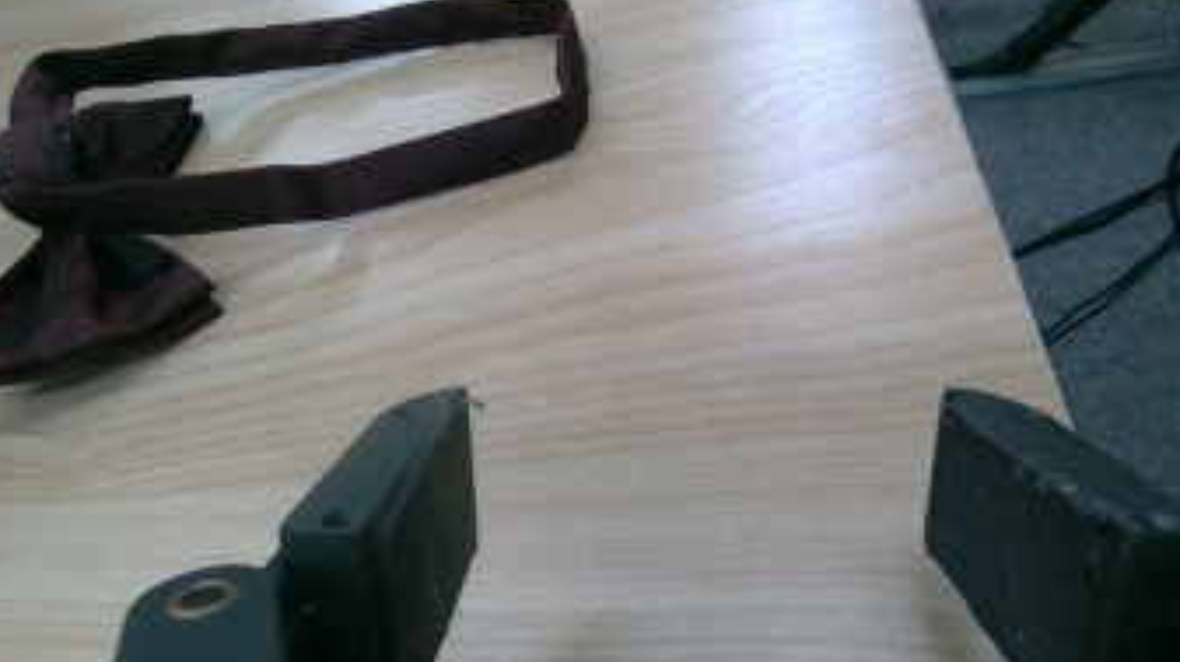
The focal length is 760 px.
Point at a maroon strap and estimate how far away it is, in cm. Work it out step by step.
Pixel: (99, 292)
Opposite edges: (26, 220), (583, 55)
Span in pixels = sqrt((583 - 26)**2 + (220 - 55)**2) = 581 px
Actual span ~ 14.5 cm
Distance = focal length * actual span / span in pixels = 760 * 14.5 / 581 = 19.0 cm
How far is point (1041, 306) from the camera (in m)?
0.965
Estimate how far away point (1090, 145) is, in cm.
110.2
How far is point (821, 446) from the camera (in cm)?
13.4
